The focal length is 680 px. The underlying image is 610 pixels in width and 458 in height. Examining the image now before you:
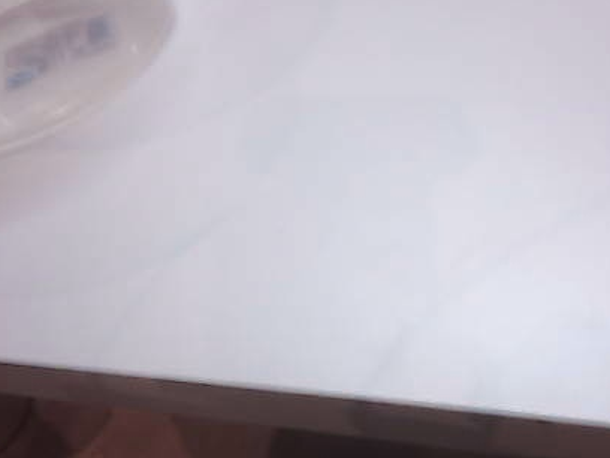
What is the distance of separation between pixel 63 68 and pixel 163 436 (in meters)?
0.886

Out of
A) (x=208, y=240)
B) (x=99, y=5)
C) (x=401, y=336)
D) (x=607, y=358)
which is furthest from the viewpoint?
(x=99, y=5)

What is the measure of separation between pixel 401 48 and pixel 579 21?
0.066 metres

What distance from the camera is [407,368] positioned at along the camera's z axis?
17.3 centimetres

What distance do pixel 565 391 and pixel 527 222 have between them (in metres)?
0.055

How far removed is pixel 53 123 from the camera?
1.017 ft

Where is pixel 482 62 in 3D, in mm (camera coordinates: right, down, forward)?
(65, -61, 247)

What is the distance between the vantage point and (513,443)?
0.163 metres

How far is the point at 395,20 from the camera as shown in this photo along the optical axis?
282mm

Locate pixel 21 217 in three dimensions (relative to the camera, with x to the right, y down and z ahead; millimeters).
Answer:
(-106, -4, 271)

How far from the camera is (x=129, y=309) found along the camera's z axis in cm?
22.0

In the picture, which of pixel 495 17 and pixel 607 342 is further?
pixel 495 17

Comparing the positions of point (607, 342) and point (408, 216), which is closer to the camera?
point (607, 342)

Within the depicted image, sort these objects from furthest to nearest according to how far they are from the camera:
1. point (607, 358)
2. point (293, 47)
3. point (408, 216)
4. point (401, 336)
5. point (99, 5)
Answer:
1. point (99, 5)
2. point (293, 47)
3. point (408, 216)
4. point (401, 336)
5. point (607, 358)

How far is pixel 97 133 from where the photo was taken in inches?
11.59

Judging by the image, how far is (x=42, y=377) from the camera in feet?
0.723

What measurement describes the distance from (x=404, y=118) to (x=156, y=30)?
153 mm

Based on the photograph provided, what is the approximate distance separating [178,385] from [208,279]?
3.6cm

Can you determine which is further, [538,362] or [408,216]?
[408,216]

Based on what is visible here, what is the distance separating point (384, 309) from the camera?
18.8 centimetres

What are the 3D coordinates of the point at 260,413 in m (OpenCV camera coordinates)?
(-0.013, 0.053, 0.194)

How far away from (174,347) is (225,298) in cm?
2.1

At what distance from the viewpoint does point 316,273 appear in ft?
0.673
